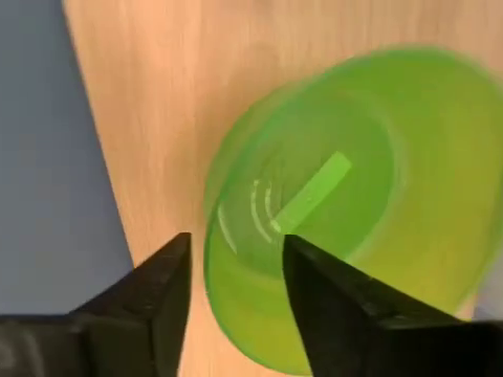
fingertip-to-green bowl seen at (x=369, y=161) distance (centimetres)	9
